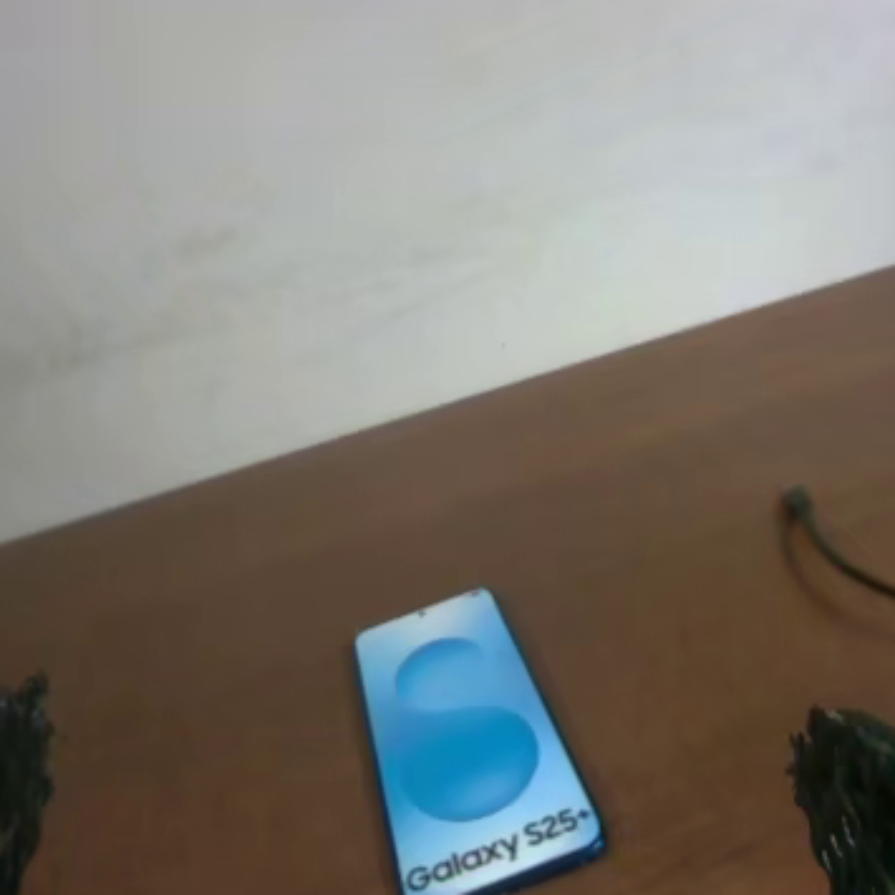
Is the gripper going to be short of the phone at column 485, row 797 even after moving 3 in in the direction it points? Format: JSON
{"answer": true}
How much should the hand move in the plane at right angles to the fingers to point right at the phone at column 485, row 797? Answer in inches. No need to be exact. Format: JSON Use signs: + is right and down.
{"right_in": 1, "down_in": 7}
